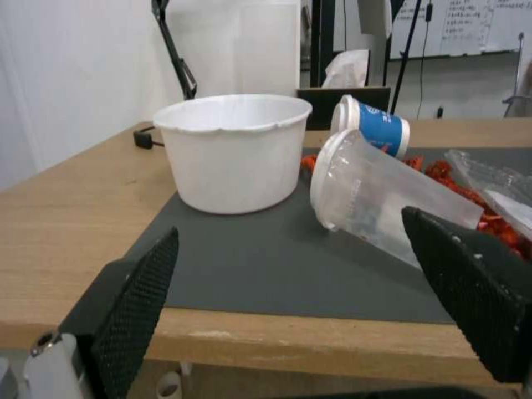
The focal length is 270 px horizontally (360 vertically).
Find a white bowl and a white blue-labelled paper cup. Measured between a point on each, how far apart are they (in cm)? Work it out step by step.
White bowl: pixel (233, 146), depth ≈ 30.8 cm
White blue-labelled paper cup: pixel (383, 129), depth ≈ 45.5 cm
Difference in the image plane ≈ 23.8 cm
Depth difference = 45.5 − 30.8 = 14.7 cm
Straight-line distance = √(difference in the image plane² + depth difference²) = √(23.8² + 14.7²) = 28.0 cm
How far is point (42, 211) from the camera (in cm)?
39.3
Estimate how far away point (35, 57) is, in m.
0.83
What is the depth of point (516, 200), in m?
0.31
